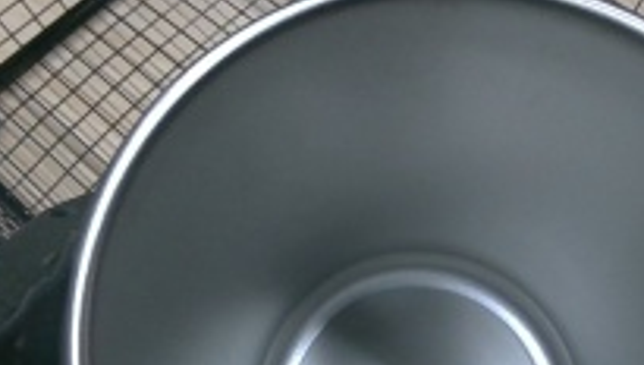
Compute the depth of pixel (58, 11) in camera coordinates. I need it in mm. Leave out the unit. 326
Compute the depth of pixel (4, 140) in camera coordinates. I need it in mm. Leave out the unit. 305
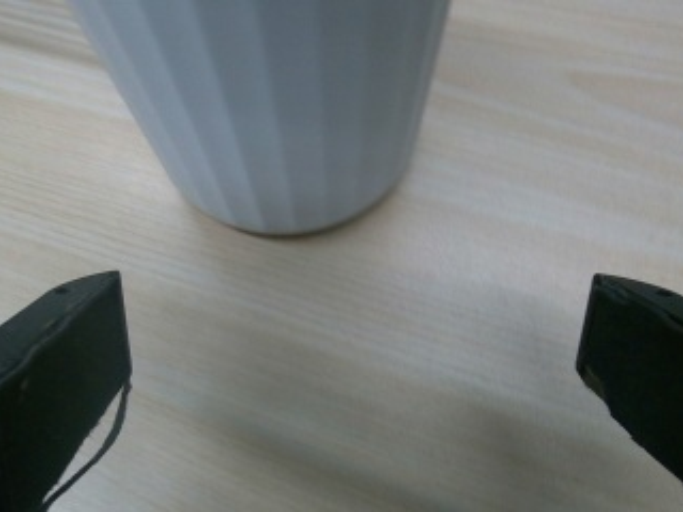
Compute the depth of pixel (662, 101) in camera coordinates. I need it in mm. Leave out the unit. 169
Compute the depth of the mug located at (276, 107) in camera coordinates. I need it in mm. Leave out the unit. 91
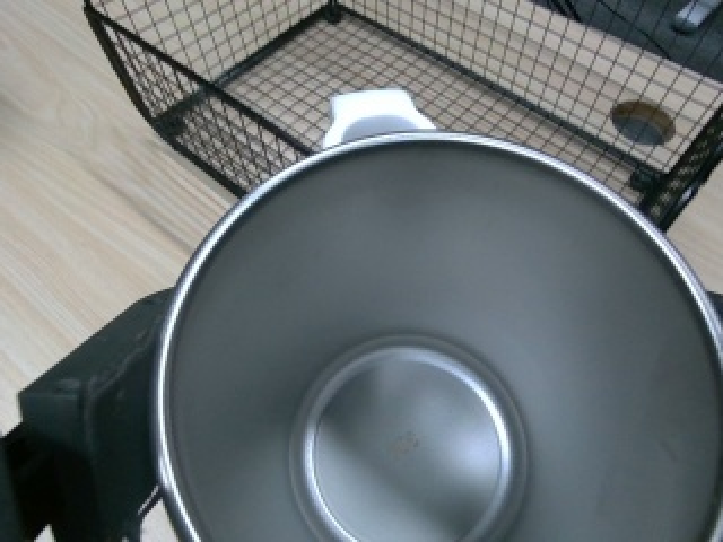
Compute the depth of the basket located at (190, 111) in camera coordinates. I need it in mm. Leave out the unit. 388
Compute the depth of pixel (525, 82) in camera coordinates. I need it in mm. Leave out the unit. 392
